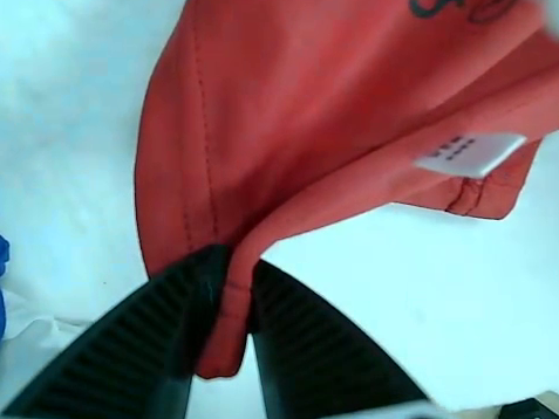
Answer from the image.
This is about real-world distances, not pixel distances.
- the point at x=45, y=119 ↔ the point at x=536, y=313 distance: 0.20 meters.
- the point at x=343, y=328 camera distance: 0.10 meters.
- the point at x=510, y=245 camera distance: 0.20 meters.
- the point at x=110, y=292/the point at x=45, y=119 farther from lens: The point at x=110, y=292.
